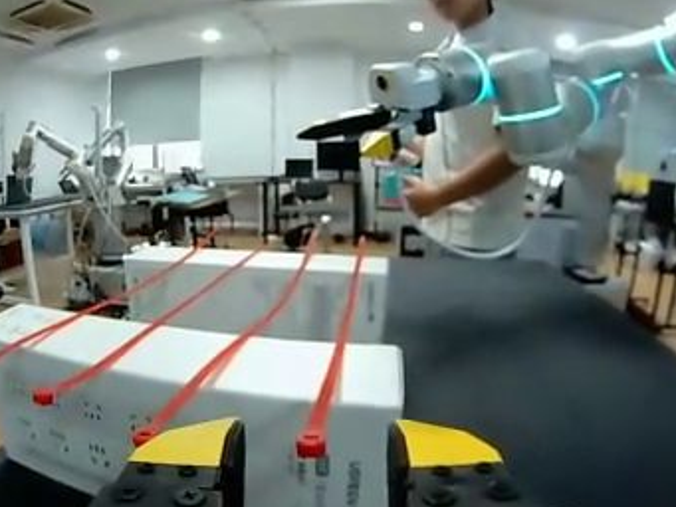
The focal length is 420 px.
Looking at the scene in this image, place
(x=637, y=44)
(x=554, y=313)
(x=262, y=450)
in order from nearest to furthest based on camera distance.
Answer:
(x=262, y=450), (x=554, y=313), (x=637, y=44)

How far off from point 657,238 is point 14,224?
6.968 m

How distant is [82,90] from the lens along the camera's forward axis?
4.737 metres

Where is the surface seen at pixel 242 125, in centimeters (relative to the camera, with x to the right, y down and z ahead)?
(-121.1, -163.7, 511.4)

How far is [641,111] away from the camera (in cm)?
423.0

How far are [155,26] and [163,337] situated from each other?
446.9cm

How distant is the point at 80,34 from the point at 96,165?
2173mm

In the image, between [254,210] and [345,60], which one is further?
[254,210]

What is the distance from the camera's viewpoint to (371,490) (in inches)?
7.07

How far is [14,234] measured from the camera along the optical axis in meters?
3.579

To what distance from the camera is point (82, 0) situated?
275.0cm

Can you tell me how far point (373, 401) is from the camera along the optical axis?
171 mm

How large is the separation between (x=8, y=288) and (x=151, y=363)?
3705 millimetres

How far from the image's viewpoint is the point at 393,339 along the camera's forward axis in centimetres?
49.3

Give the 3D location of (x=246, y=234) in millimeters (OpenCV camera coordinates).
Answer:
(-1136, -233, 5162)

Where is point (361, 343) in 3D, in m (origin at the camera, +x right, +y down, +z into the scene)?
(0.023, 0.087, 0.398)

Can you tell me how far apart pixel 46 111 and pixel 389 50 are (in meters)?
4.422

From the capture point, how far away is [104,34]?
354.9cm

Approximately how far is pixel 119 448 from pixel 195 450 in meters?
0.155

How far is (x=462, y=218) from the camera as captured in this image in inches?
40.52

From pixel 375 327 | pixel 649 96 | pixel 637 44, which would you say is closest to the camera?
pixel 375 327

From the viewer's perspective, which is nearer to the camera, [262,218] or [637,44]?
[637,44]

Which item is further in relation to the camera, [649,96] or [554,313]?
[649,96]
